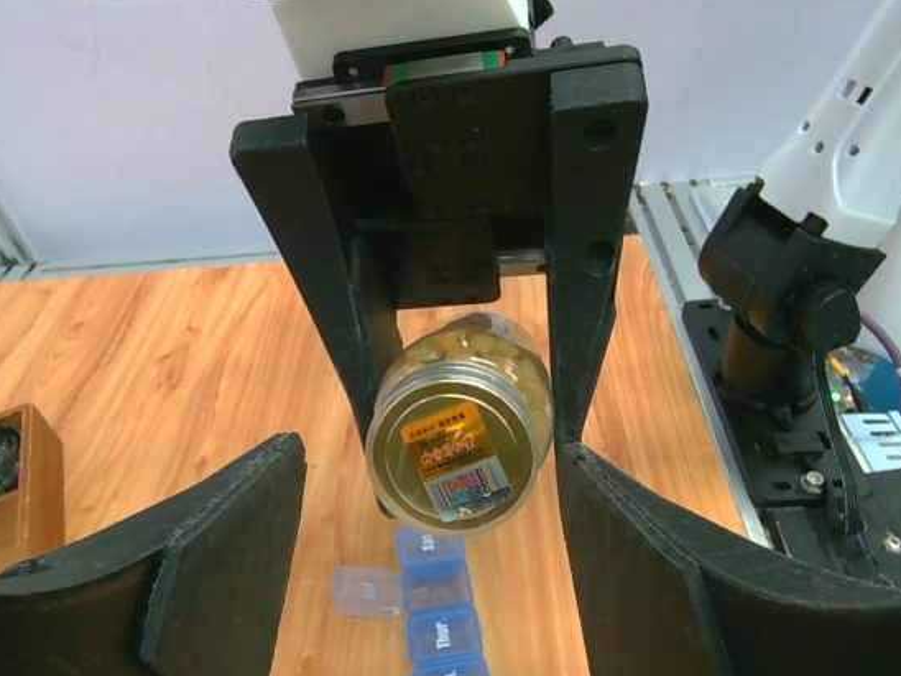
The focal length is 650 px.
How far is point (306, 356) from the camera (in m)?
0.554
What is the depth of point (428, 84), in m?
0.152
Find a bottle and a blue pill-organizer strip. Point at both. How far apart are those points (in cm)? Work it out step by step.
Bottle: at (457, 441), depth ≈ 14.6 cm
Blue pill-organizer strip: at (451, 675), depth ≈ 32.5 cm
Offset in the image plane ≈ 14.0 cm
Depth offset = 32.5 - 14.6 = 17.9 cm
Distance = sqrt(offset in the image plane^2 + depth offset^2) = sqrt(14.0^2 + 17.9^2) = 22.7 cm
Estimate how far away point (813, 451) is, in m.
0.405
